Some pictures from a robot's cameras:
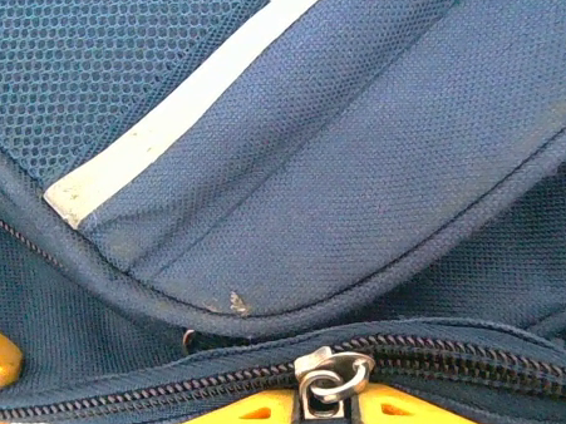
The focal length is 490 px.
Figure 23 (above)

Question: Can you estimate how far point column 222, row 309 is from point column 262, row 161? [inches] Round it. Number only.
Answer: 1

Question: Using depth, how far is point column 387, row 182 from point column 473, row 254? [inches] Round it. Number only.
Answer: 1

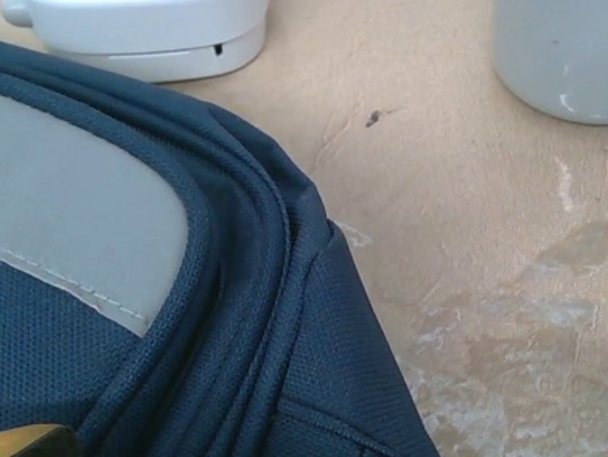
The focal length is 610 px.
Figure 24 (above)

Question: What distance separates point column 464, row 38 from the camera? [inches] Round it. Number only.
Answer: 10

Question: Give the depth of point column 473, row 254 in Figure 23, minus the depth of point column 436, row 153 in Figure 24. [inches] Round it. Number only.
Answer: -5

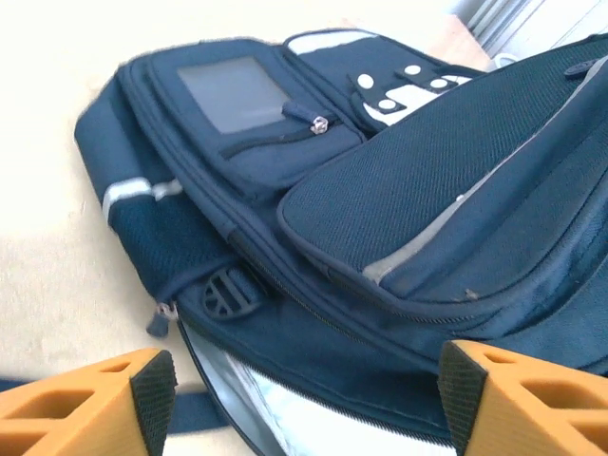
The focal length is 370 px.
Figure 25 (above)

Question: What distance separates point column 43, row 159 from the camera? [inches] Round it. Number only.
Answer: 11

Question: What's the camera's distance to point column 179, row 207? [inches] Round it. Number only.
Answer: 10

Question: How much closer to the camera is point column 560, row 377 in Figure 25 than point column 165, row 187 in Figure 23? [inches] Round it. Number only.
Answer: 1

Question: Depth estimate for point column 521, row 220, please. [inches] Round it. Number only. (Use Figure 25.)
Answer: 6

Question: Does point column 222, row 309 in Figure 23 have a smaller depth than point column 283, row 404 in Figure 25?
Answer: Yes

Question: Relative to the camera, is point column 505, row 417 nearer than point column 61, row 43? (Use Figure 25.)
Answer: Yes

